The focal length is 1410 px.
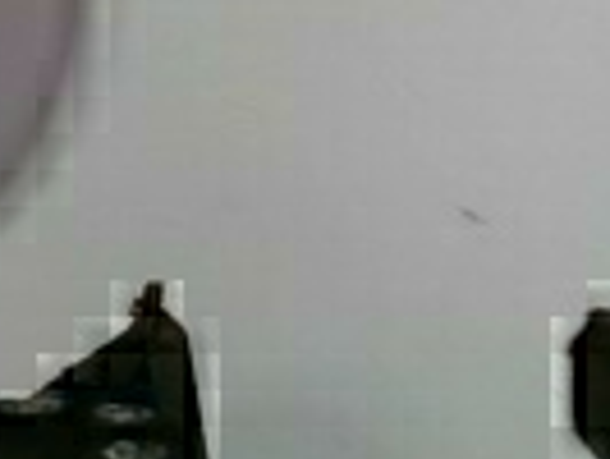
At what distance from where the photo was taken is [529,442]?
0.531 metres

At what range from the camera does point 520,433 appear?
531mm

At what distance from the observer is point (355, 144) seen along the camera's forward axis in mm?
522

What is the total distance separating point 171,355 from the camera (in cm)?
14.7

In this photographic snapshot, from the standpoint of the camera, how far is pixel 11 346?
0.501 metres

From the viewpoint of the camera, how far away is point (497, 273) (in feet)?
1.737

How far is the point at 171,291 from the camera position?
508 mm
